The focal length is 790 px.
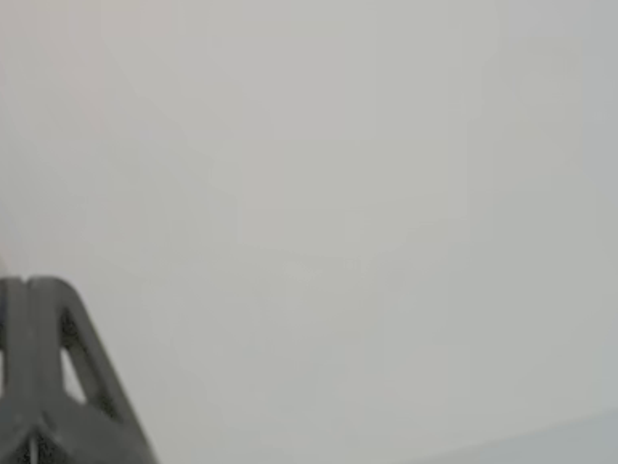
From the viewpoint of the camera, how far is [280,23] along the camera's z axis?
0.597 meters

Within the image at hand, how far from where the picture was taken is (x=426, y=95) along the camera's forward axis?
0.649m

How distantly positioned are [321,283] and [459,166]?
0.498 ft

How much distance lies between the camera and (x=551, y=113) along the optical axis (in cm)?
67.4

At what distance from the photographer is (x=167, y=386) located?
794 millimetres

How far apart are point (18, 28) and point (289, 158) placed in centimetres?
24.1

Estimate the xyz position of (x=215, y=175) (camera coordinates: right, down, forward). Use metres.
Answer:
(-0.075, -0.047, 0.662)

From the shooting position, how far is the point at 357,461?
0.887 m

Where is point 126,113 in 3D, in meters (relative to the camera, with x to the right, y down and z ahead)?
(-0.140, -0.095, 0.617)

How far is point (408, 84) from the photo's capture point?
64.2 cm

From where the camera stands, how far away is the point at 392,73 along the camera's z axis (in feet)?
2.085

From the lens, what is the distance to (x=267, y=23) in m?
0.595

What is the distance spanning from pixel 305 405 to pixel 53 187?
343mm

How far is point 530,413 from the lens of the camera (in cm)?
85.9

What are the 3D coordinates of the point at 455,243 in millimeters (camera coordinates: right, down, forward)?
(114, 7, 733)
